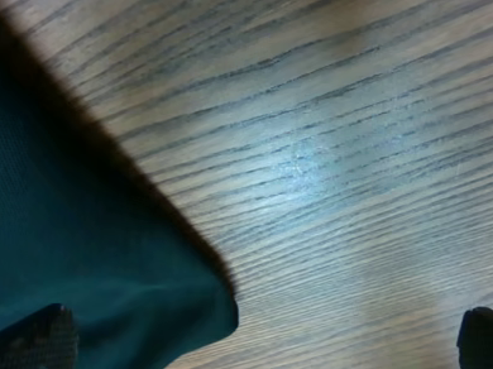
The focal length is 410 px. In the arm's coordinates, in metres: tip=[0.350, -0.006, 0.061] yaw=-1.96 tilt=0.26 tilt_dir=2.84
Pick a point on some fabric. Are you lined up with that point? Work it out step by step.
Fabric: pixel (13, 229)
Spot straight below the gripper: (263, 154)
Offset right in the picture ≈ -0.095 m
Offset up in the picture ≈ -0.027 m
Picture right, in the arm's axes = (cos(yaw), sin(yaw)) = (cos(-1.96), sin(-1.96)) = (-0.379, -0.925)
Picture up, in the arm's axes = (-sin(yaw), cos(yaw)) = (0.925, -0.379)
Move = offset right · picture right + offset up · picture up = -0.095 · (-0.379, -0.925) + (-0.027) · (0.925, -0.379) = (0.011, 0.098) m
Goal = tip + move = (0.350, -0.006) + (0.011, 0.098) = (0.361, 0.092) m
Distance to move = √(0.011² + 0.098²) = 0.099 m
Lined up (within 0.02 m)? 0.099 ≥ 0.02, so no
